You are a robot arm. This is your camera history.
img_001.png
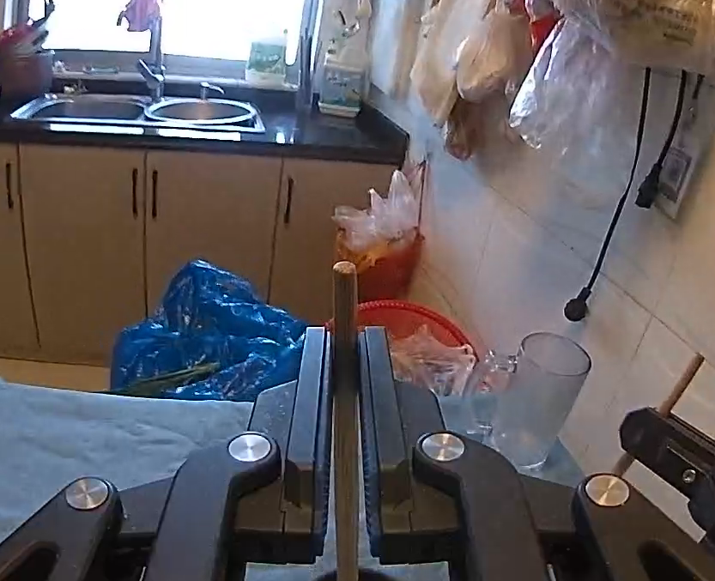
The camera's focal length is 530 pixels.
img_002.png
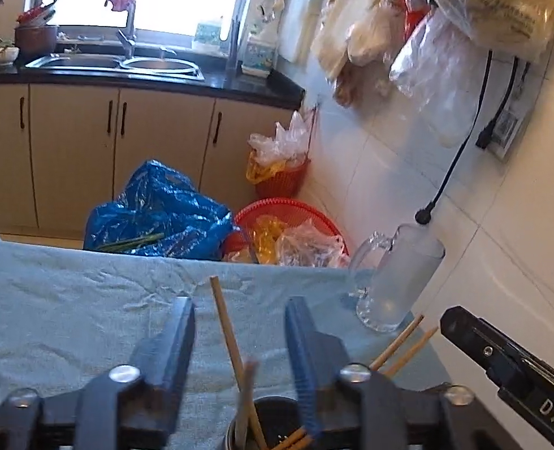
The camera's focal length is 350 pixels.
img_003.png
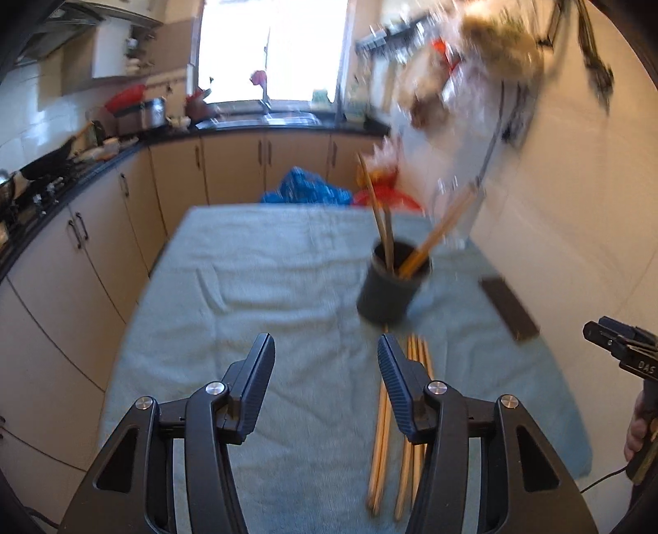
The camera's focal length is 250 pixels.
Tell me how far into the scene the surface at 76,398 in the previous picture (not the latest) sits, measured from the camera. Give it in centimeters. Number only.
6.4
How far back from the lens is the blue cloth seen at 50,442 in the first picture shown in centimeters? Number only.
46.9
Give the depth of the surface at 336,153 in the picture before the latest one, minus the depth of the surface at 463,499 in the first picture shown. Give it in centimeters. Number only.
101.6
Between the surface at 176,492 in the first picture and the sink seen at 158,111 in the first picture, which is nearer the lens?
surface at 176,492 in the first picture
